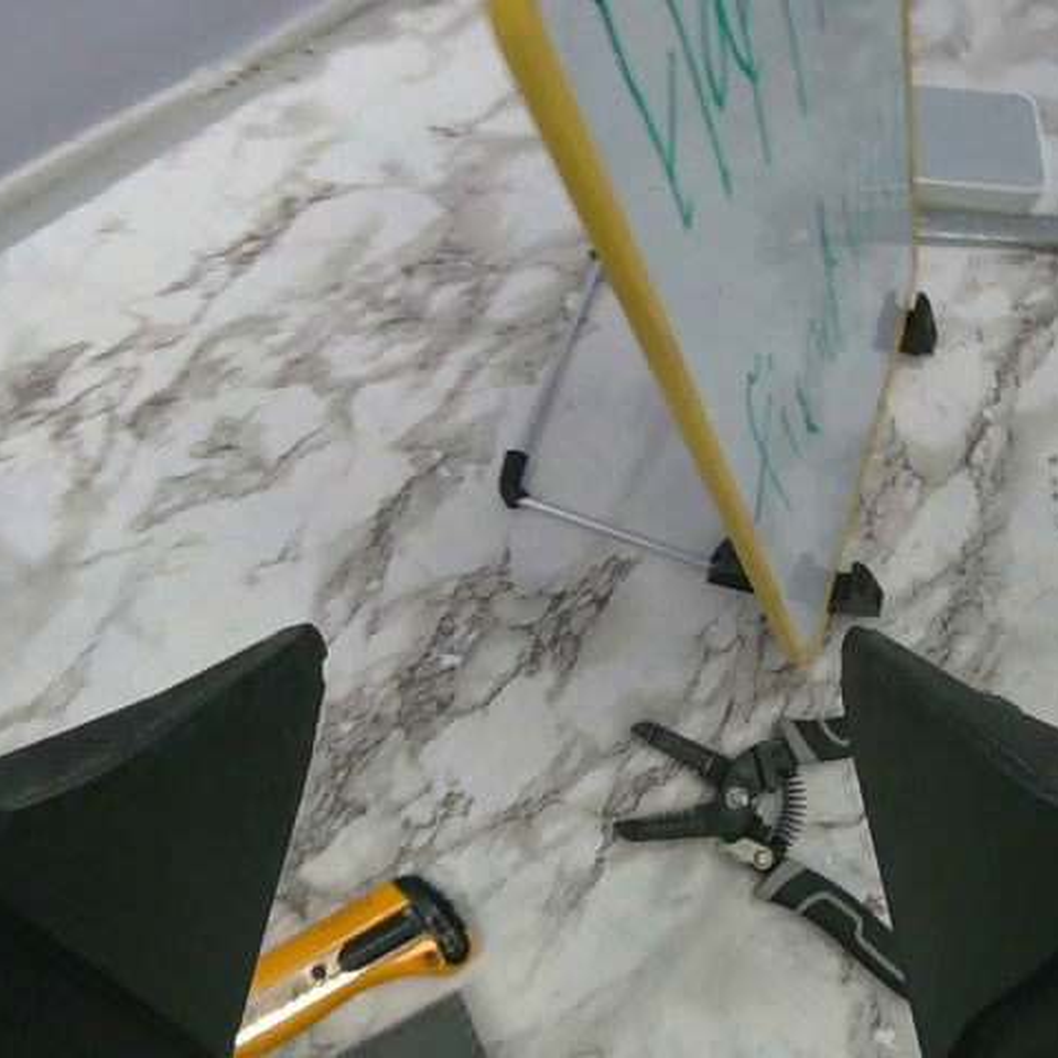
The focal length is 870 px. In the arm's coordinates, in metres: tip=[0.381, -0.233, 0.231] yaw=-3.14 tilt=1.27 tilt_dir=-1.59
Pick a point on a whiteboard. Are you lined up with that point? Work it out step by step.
Whiteboard: pixel (728, 137)
Where the gripper would land, going straight down: (570, 790)
Gap right in the image ≈ 0.029 m
Gap up in the image ≈ 0.109 m
Image right, in the arm's axes = (cos(yaw), sin(yaw)) = (cos(-3.14), sin(-3.14)) = (-1.000, -0.002)
Image up, in the arm's axes = (-sin(yaw), cos(yaw)) = (0.002, -1.000)
Move = gap right × image right + gap up × image up = 0.029 × (-1.000, -0.002) + 0.109 × (0.002, -1.000) = (-0.029, -0.109) m
New position = tip + move = (0.381, -0.233) + (-0.029, -0.109) = (0.352, -0.342) m
Length of the move = √((-0.029)² + (-0.109)²) = 0.113 m
Lined up (within 0.02 m)? 0.113 ≥ 0.02, so no
